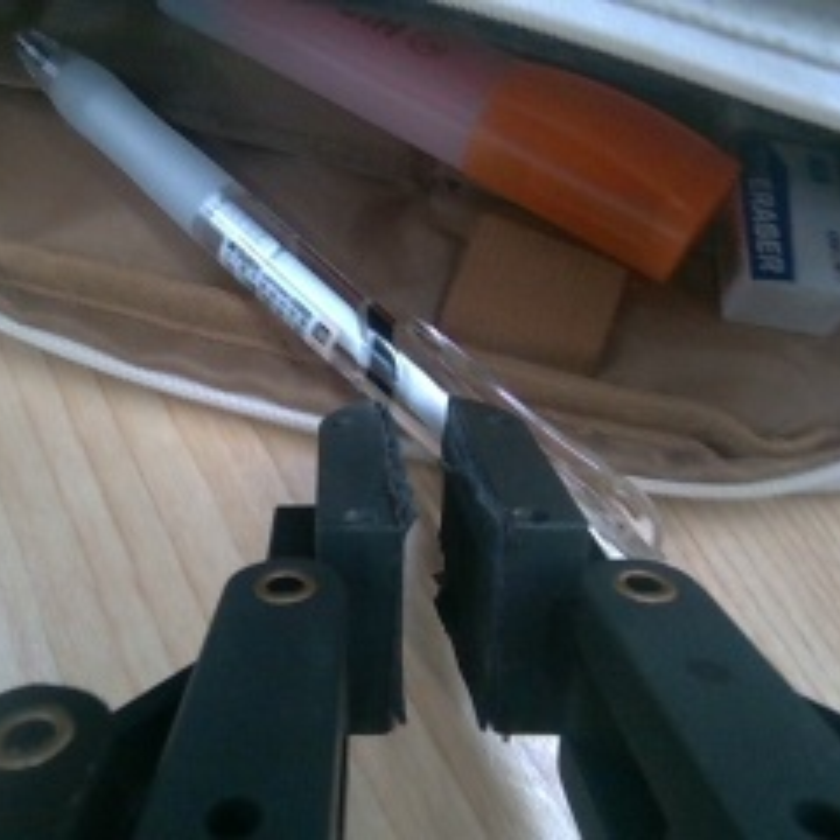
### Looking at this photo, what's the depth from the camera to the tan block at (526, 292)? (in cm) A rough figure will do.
Approximately 13 cm.

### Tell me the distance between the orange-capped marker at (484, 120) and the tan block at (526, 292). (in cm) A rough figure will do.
Around 3 cm.

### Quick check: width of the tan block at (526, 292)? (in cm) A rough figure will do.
Probably around 3 cm.

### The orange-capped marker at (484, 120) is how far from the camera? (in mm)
Close to 126 mm.

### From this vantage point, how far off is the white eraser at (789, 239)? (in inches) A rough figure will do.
Around 5 in.

